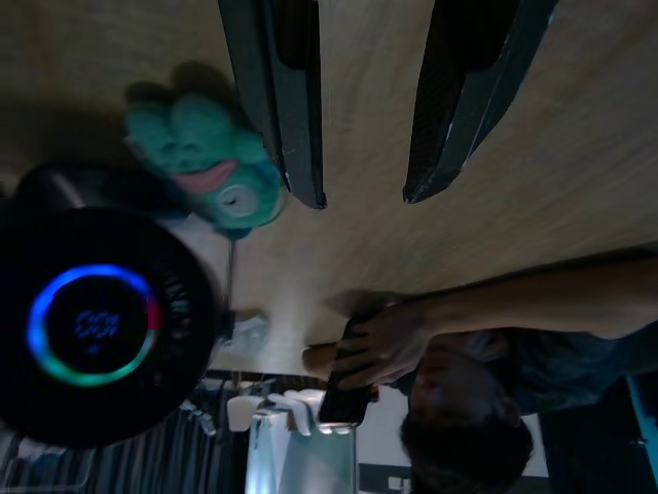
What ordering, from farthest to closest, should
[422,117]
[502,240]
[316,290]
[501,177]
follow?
[316,290]
[502,240]
[501,177]
[422,117]

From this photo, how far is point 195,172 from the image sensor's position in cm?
23.6

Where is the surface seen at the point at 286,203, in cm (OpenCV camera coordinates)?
(-3.4, -4.1, 33.0)

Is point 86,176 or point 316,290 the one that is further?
point 316,290

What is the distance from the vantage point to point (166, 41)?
0.649ft

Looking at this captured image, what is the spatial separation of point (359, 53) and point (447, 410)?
1.885 ft

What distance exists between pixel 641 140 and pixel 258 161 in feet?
0.791

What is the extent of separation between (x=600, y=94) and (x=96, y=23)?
0.856 ft

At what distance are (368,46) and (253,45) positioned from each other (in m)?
0.158

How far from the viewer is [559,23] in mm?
188

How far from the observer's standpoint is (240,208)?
25.5 centimetres

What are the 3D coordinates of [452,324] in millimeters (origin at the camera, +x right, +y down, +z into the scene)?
(155, 87, 511)

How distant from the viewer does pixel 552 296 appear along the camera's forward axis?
43.3cm

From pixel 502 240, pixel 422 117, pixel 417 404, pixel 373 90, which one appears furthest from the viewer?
pixel 417 404

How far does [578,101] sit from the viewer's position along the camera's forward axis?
230 mm

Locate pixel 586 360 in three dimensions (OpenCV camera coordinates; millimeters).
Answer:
(357, 146, 563)

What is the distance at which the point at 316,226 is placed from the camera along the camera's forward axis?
36.5 centimetres

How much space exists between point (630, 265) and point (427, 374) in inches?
14.00

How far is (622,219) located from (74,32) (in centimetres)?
41.4

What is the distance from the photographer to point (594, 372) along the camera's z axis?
0.643 m

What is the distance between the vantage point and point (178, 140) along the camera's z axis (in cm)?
22.5

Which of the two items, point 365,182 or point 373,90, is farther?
point 365,182

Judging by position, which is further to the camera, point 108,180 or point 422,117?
point 108,180
